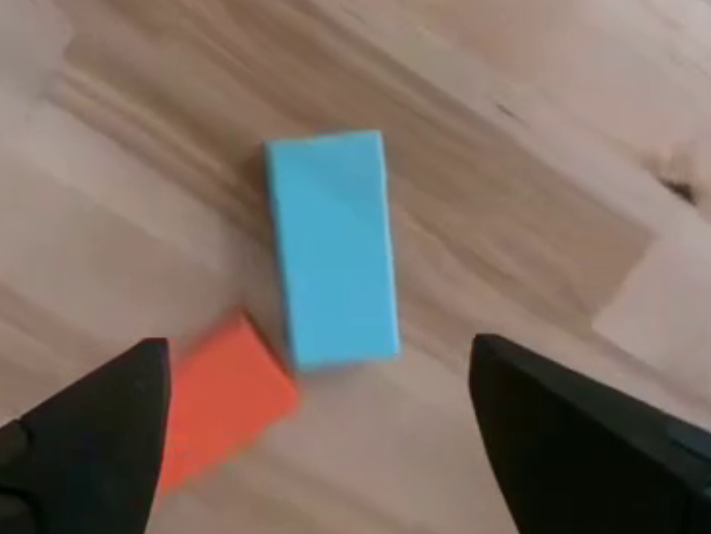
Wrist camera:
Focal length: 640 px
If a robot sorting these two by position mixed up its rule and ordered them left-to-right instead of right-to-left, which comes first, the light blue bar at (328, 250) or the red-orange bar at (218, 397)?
The red-orange bar.
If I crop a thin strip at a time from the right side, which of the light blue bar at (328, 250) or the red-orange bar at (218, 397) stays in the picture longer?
The red-orange bar.
